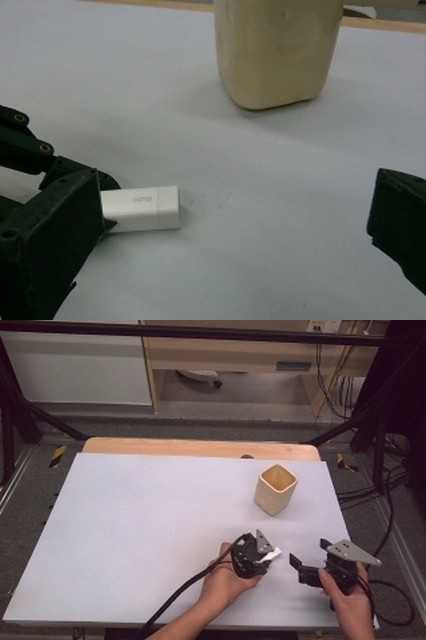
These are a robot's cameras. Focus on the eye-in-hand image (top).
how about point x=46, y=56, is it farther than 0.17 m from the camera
Yes
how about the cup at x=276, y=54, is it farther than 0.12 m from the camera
Yes
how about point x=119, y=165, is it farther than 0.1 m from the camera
Yes
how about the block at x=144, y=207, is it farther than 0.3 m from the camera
No
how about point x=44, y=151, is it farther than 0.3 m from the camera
No
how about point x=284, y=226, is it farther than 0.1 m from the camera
Yes
